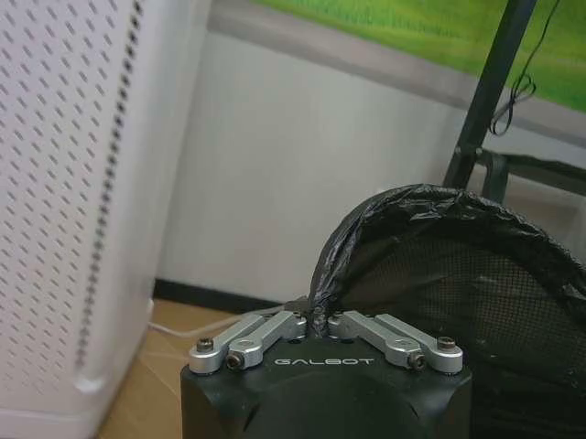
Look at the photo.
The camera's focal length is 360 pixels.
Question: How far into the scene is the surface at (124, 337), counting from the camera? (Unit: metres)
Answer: about 0.515 metres

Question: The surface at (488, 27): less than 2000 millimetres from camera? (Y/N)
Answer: Y

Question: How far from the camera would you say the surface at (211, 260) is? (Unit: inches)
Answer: about 37.4 inches

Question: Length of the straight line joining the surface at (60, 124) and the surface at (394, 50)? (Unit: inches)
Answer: about 30.6 inches

